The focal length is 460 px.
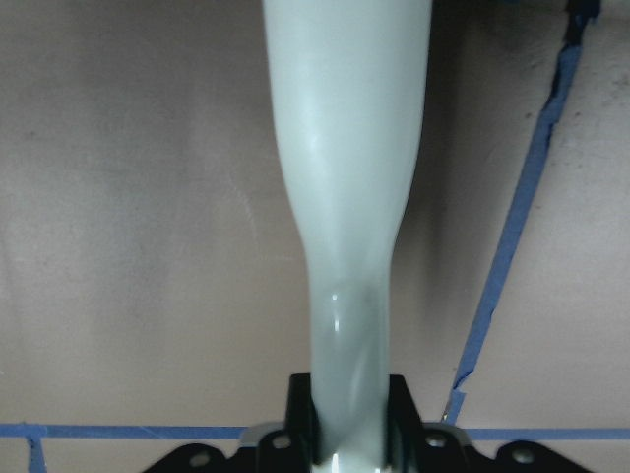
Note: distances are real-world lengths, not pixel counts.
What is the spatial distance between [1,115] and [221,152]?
8.5 centimetres

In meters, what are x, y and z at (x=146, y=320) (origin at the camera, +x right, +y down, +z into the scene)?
(-0.085, 0.041, 0.226)

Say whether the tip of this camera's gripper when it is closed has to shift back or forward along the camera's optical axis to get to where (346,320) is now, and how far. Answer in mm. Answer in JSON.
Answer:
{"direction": "back", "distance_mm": 29}

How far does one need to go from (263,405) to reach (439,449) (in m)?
0.167

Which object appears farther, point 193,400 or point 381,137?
point 193,400

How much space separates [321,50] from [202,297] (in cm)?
14.2

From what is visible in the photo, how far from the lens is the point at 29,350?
0.230 m

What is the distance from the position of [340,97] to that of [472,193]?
4.28 inches

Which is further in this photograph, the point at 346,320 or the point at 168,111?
the point at 168,111

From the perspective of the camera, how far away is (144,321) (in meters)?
0.226

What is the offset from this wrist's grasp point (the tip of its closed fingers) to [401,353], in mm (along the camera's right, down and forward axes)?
(33, 5, 88)

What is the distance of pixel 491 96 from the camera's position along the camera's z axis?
0.186 meters

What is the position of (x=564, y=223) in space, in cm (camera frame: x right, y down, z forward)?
(11.7, -0.7, 21.6)

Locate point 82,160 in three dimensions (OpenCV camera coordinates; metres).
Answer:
(-0.097, -0.032, 0.187)

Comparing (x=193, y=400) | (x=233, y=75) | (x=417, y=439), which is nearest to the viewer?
(x=417, y=439)

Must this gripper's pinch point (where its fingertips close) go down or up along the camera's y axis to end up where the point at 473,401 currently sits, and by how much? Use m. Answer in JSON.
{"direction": "down", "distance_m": 0.039}

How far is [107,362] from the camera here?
23.6 cm

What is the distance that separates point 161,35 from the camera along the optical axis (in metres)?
0.168

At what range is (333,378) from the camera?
133mm

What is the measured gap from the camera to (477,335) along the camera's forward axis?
24.5 centimetres

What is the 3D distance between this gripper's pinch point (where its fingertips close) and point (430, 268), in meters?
0.087

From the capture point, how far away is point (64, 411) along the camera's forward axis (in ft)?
0.822

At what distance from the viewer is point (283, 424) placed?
0.124 m

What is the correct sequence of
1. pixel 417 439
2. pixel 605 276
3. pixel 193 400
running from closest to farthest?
pixel 417 439 < pixel 605 276 < pixel 193 400

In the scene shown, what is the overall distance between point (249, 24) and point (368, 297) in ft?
0.361

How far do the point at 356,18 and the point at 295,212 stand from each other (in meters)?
0.057

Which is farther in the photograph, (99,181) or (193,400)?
(193,400)
